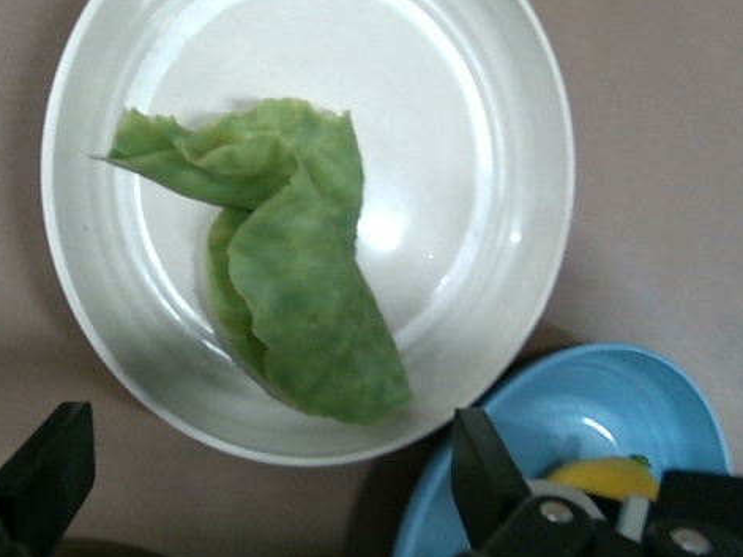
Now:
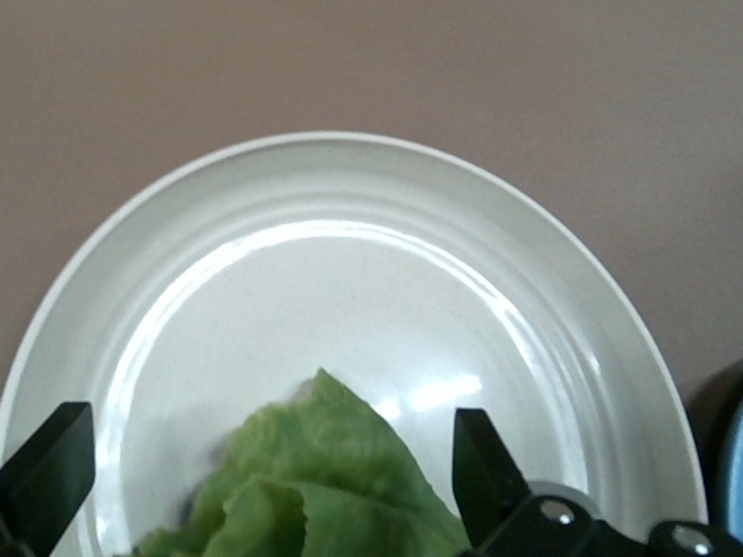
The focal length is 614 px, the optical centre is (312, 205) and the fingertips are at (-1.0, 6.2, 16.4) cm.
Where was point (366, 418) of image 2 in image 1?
[355, 165]
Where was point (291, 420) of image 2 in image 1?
[312, 122]
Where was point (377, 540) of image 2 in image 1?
[315, 234]
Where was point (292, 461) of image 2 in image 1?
[294, 147]
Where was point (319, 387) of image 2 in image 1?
[342, 120]
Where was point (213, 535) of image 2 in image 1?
[224, 145]
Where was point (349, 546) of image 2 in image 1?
[297, 223]
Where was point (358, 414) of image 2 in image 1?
[353, 158]
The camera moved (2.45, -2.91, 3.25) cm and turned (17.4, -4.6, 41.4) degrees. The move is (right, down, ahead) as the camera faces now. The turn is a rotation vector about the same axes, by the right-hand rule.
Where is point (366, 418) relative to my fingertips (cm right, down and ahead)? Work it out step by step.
Same point in image 1: (355, 165)
Lens distortion: small
With the camera's turn undone = (355, 165) rotated by (-17.4, 4.6, -41.4) degrees = (430, 301)
Disparity in y = 301 − 418 = -117 px
Pixels from centre = 301 − 205 = 96 px
Depth = (focal length × move down − pixels from centre × move ahead) / disparity = (614 × (-2.91) − 96 × 3.25) / (-117) = (-1786.74 − 312) / (-117) = -2098.74 / (-117) = 17.9 cm
Right of the camera = (x − centre x) × depth / focal length = (366 − 312) × 17.9 / 614 = 1.6 cm
Down from the camera = (y − centre y) × depth / focal length = (418 − 205) × 17.9 / 614 = 6.2 cm
Offset = (right, down, depth) − fingertips = (1.6, 6.2, 17.9) − (-1.0, 6.2, 16.4) = (2.6, 0.0, 1.5) cm
Between the fingers? maybe
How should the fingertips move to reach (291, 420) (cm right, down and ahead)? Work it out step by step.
Same point in image 1: (312, 122)
Lens distortion: small
With the camera's turn undone = (312, 122) rotated by (-17.4, 4.6, -41.4) degrees = (368, 298)
Disparity in y = 298 − 420 = -122 px
Pixels from centre = 298 − 205 = 93 px
Depth = (focal length × move down − pixels from centre × move ahead) / disparity = (614 × (-2.91) − 93 × 3.25) / (-122) = (-1786.74 − 302.25) / (-122) = -2088.99 / (-122) = 17.1 cm
Right of the camera = (x − centre x) × depth / focal length = (291 − 312) × 17.1 / 614 = -0.6 cm
Down from the camera = (y − centre y) × depth / focal length = (420 − 205) × 17.1 / 614 = 6.0 cm
Offset = (right, down, depth) − fingertips = (-0.6, 6.0, 17.1) − (-1.0, 6.2, 16.4) = (0.4, -0.2, 0.7) cm
Between the fingers? maybe
